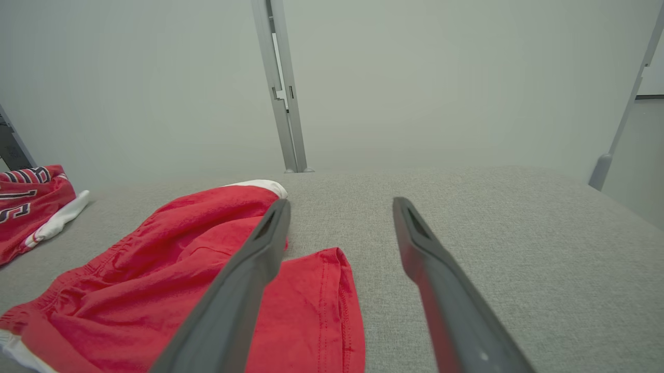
Depth-wise, the spot at (336, 33) or the spot at (199, 133): which comes first?
the spot at (336, 33)

Depth-wise, the spot at (460, 336) or the spot at (79, 242): which comes first?
the spot at (460, 336)

Depth-wise, the spot at (407, 355) or the spot at (528, 154): which comes first?
the spot at (407, 355)

Is the spot at (148, 105) more than 48 centimetres from where the picture was taken?
yes

